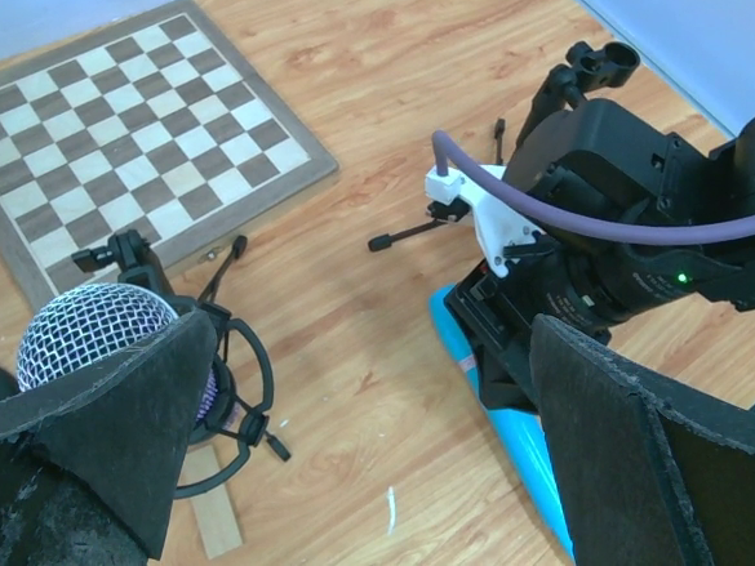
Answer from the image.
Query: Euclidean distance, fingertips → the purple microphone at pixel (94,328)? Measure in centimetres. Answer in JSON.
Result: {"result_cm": 8.5}
